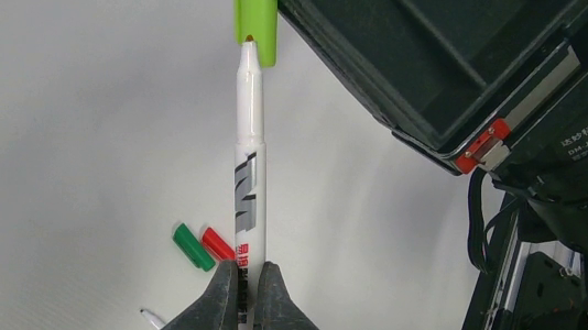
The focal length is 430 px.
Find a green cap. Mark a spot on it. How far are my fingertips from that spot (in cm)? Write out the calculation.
Where the fingertips would meet: at (275, 277), depth ≈ 14.9 cm
Green cap: at (254, 0), depth ≈ 12.6 cm
Ahead = object depth - fingertip depth = 12.6 - 14.9 = -2.3 cm
Right of the fingertips ≈ -0.6 cm
Down from the fingertips ≈ -8.4 cm
Total distance = sqrt(ahead^2 + right^2 + down^2) = sqrt((-2.3)^2 + (-0.6)^2 + (-8.4)^2) = 8.7 cm
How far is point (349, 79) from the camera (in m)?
0.156
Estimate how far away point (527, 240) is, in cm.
25.9
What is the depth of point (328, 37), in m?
0.128
